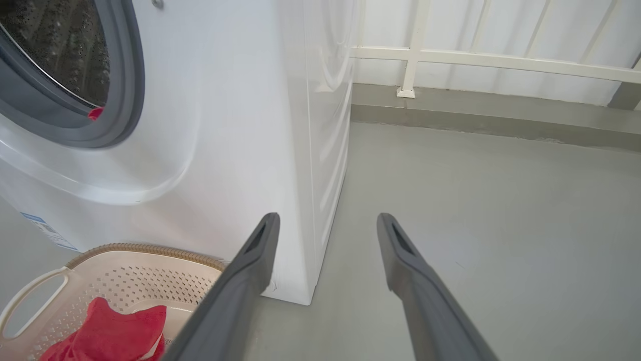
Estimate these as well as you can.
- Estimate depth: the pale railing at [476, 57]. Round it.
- Relative to the camera, the pale railing at [476, 57] sits at a depth of 36 inches.
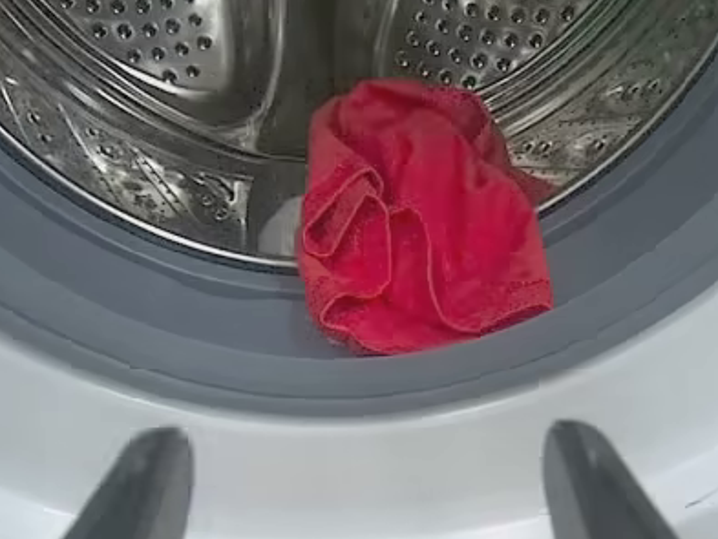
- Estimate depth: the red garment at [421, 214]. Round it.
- Relative to the camera, the red garment at [421, 214] sits at a depth of 14 inches.
